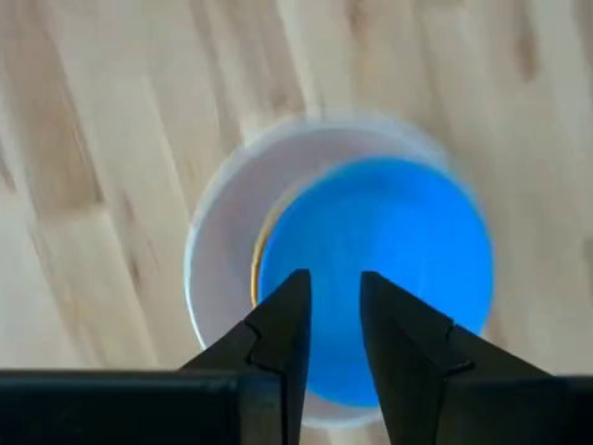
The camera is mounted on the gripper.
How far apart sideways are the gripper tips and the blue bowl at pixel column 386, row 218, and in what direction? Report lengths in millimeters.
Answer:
right by 32mm
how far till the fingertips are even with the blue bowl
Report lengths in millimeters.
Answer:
95mm
